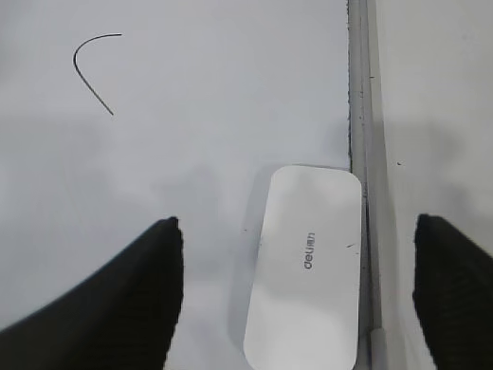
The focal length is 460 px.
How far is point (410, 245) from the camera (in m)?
0.333
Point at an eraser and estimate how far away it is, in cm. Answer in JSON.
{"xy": [304, 271], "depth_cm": 28.2}
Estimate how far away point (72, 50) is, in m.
0.426
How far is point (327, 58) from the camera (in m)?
0.432
